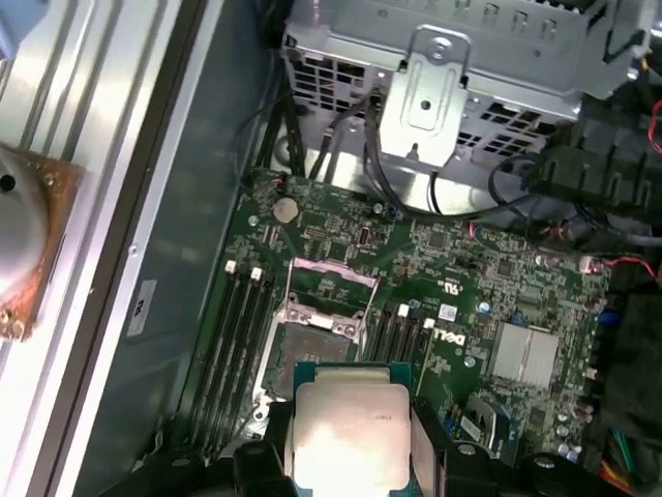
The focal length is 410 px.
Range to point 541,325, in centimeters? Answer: I'd estimate 32 centimeters.
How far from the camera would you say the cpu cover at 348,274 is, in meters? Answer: It's 0.33 meters away.
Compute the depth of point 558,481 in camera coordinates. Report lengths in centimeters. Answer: Depth: 10 centimeters.
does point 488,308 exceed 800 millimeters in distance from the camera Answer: no
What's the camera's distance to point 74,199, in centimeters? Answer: Somewhere near 35 centimeters.
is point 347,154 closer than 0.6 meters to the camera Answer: yes
